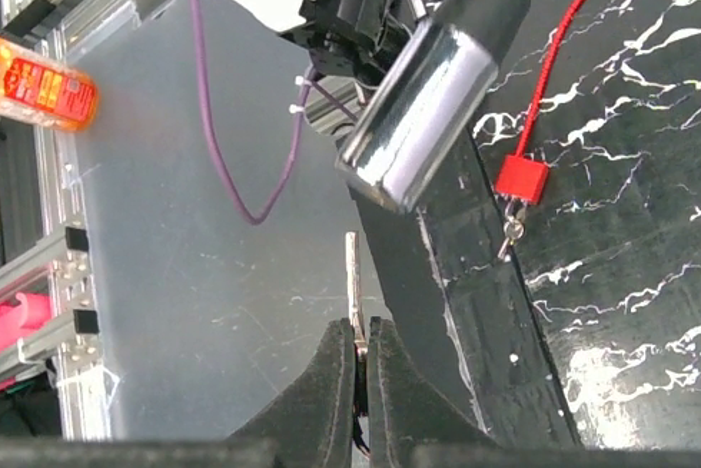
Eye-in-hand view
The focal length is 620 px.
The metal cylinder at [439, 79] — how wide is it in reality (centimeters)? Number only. 2.0
